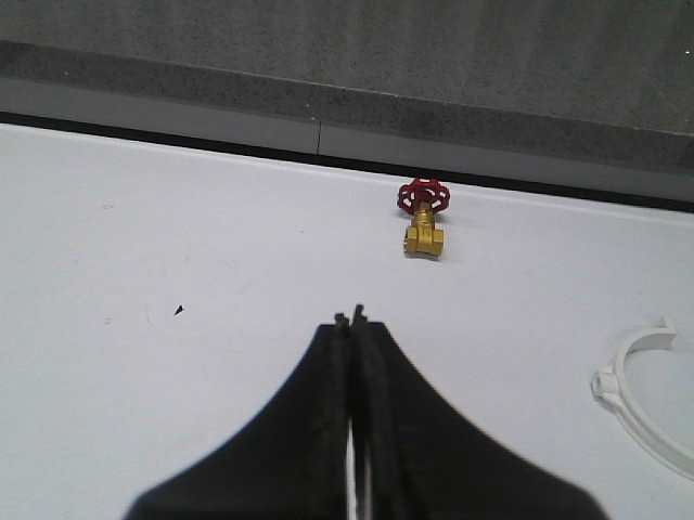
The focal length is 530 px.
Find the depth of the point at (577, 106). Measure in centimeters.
~56 centimeters.
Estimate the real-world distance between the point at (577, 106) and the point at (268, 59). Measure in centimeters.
~33 centimeters.
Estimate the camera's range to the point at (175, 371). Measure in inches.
~15 inches.
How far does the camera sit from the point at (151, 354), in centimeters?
~39 centimeters.
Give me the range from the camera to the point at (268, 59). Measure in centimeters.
~56 centimeters.
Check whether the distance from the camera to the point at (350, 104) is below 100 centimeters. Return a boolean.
True
